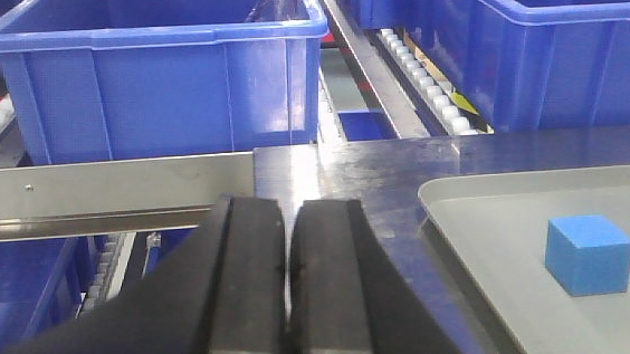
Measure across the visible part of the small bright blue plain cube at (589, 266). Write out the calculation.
Physical size ≈ 4.8 cm
Endpoints: (589, 216), (589, 294)
Apparent size = 294 - 216 = 78 px
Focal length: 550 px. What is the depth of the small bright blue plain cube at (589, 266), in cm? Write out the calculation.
Depth = focal length · physical size / apparent size = 550 · 4.8 / 78 = 33.8 cm
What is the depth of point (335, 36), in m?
1.01
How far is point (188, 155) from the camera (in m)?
0.62
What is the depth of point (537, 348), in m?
0.30
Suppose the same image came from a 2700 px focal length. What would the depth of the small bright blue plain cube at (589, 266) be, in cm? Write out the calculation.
Depth = focal length · physical size / apparent size = 2700 · 4.8 / 78 = 166.2 cm
